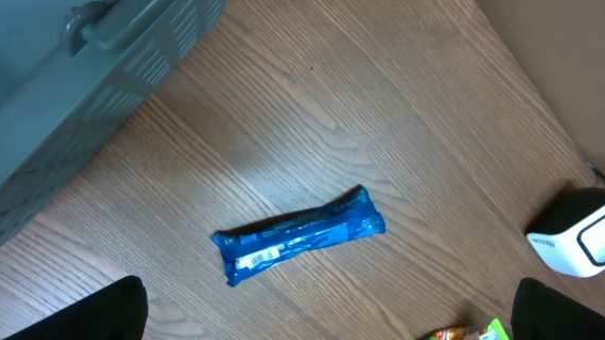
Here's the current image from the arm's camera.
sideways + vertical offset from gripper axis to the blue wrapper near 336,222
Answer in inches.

Right by 0.5 inches, then down by 6.1 inches.

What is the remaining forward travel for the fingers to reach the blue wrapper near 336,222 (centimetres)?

About 26.4 centimetres.

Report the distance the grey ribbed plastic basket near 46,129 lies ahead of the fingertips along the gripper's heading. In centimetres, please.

About 7.1 centimetres.

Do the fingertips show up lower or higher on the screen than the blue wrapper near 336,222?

Lower.

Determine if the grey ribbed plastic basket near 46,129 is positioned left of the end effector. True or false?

True.

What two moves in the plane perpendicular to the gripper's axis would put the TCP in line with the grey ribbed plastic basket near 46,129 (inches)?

Left by 4.7 inches, then up by 0.9 inches.

